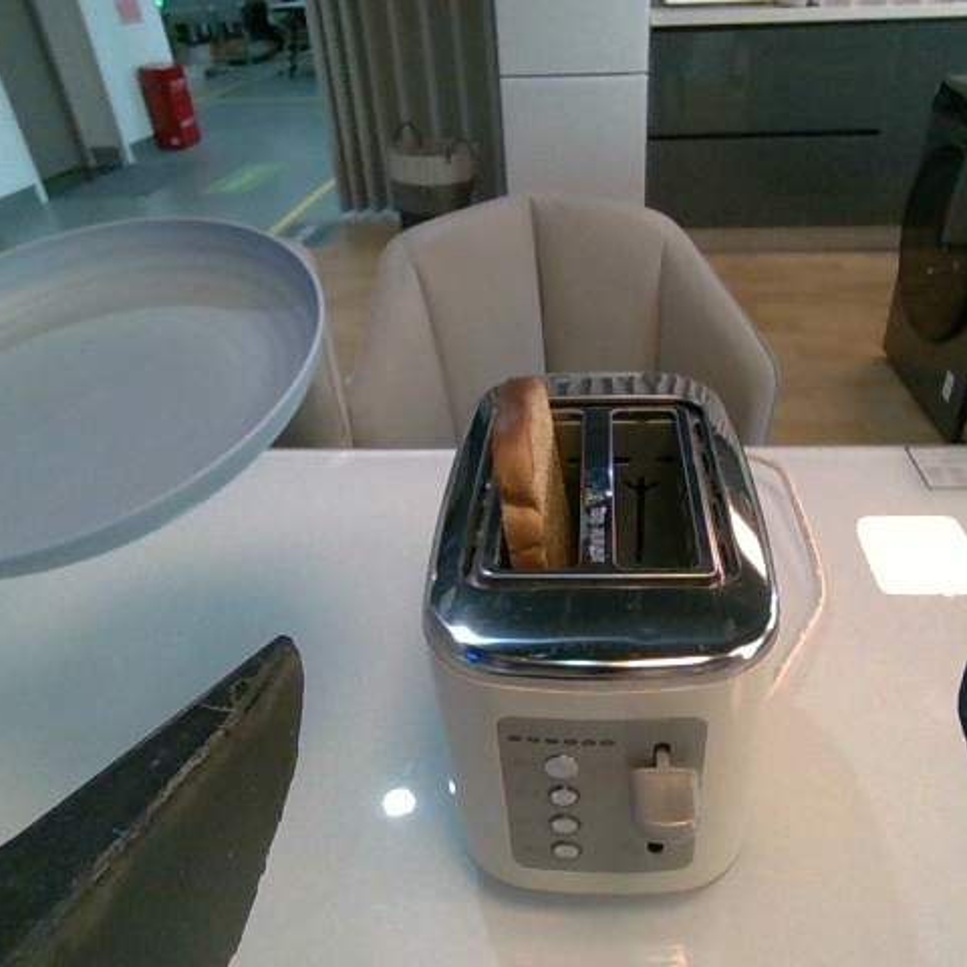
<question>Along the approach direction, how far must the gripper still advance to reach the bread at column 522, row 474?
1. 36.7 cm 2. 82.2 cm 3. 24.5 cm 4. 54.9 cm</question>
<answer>3</answer>
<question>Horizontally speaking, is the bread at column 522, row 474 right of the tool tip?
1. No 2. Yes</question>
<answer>1</answer>
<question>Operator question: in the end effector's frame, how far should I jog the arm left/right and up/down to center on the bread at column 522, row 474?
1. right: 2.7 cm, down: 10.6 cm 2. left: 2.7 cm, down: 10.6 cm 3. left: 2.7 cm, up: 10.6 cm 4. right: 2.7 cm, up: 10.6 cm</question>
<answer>2</answer>
